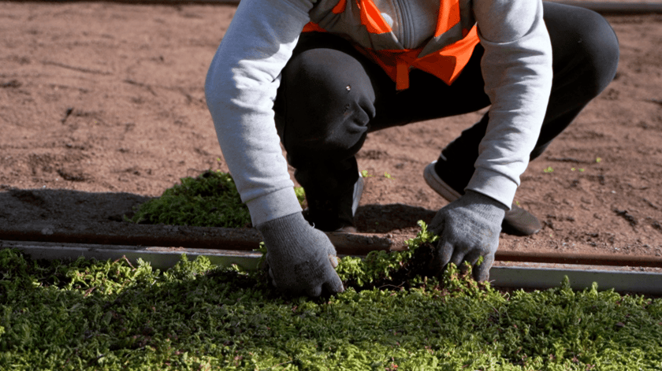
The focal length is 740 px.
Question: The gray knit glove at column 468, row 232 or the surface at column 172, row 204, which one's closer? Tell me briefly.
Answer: The nearer one is the gray knit glove at column 468, row 232.

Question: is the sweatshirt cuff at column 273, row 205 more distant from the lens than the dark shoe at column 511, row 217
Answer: no

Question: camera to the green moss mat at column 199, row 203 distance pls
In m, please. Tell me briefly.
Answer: Approximately 1.51 m.

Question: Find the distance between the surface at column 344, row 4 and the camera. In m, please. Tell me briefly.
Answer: The depth is 1.17 m.

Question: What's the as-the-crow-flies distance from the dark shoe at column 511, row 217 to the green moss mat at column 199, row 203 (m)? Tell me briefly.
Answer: Close to 0.62 m.

